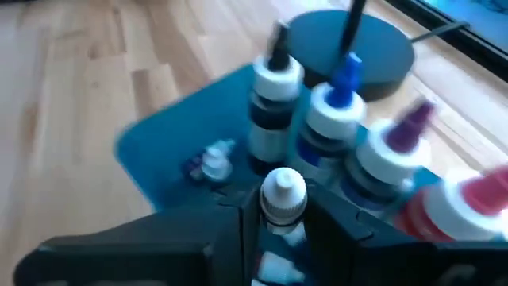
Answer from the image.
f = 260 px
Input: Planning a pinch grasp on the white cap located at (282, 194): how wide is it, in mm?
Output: 16 mm
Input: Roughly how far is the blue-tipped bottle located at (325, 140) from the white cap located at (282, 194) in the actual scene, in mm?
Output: 59 mm
